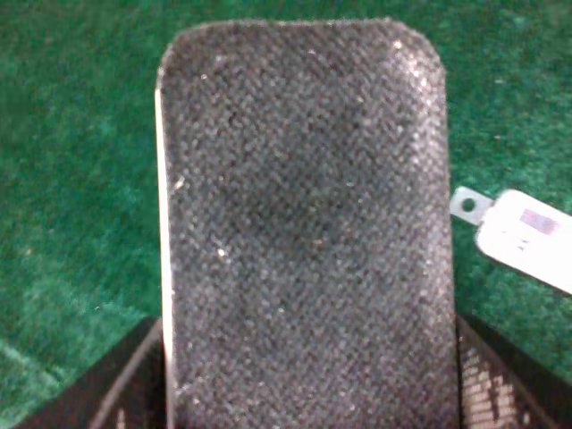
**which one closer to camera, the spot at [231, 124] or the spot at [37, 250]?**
the spot at [231, 124]

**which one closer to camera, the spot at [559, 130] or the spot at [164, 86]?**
the spot at [164, 86]

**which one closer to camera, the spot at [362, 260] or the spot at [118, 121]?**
the spot at [362, 260]

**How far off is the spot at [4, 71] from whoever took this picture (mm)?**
283 mm

